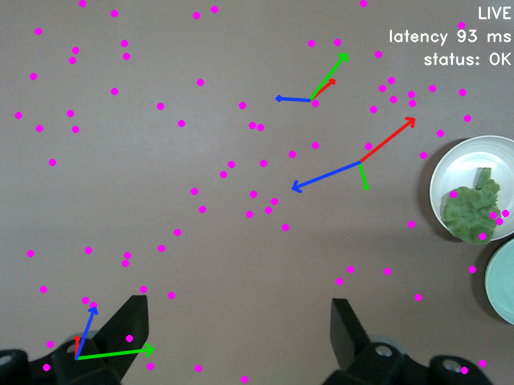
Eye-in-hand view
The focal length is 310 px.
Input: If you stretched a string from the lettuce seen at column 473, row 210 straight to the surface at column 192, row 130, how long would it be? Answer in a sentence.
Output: That's roughly 557 millimetres.
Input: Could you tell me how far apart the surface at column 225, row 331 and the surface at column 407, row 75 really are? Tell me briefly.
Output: About 630 millimetres apart.
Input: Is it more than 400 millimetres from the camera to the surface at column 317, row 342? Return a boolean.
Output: True
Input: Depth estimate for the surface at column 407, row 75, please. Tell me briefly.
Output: About 581 millimetres from the camera.
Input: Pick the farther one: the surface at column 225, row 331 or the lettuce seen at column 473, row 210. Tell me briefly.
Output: The surface at column 225, row 331, I'd say.
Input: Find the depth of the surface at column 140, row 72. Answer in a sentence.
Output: I'd say 613 millimetres.
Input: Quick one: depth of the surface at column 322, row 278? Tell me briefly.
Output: Roughly 635 millimetres.
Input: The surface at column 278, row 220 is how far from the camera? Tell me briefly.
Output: Roughly 628 millimetres from the viewpoint.
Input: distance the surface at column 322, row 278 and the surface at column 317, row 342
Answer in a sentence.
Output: The distance is about 141 millimetres.
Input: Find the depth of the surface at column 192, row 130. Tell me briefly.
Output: About 619 millimetres.
